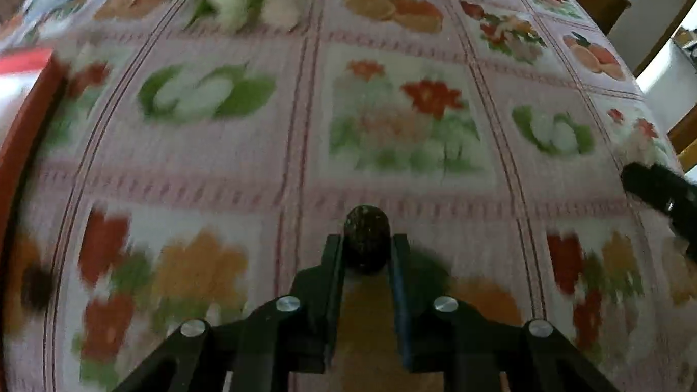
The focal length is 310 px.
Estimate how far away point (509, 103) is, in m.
0.204
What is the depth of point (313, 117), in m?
0.162
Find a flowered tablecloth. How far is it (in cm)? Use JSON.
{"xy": [401, 128], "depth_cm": 17.0}
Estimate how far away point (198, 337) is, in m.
0.061
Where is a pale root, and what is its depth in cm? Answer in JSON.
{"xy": [281, 8], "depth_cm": 18.3}
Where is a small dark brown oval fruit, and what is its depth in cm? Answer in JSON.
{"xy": [366, 237], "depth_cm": 11.5}
